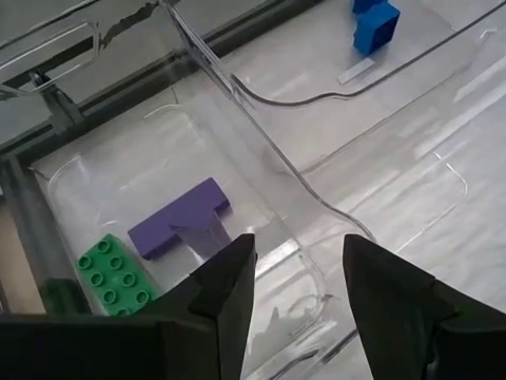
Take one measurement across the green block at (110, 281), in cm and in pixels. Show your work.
Physical size ≈ 3.4 cm
Edges: (95, 294), (136, 262)
Size in pixels = √((136 - 95)² + (294 - 262)²) = 52 px
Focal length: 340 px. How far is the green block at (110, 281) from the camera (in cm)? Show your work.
Distance = focal length × physical size / size in pixels = 340 × 3.4 / 52 = 22.2 cm
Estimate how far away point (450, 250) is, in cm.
25.0
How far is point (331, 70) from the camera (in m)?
0.322
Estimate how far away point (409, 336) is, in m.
0.065
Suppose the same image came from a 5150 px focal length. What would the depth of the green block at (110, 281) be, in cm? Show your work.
Distance = focal length × physical size / size in pixels = 5150 × 3.4 / 52 = 336.7 cm
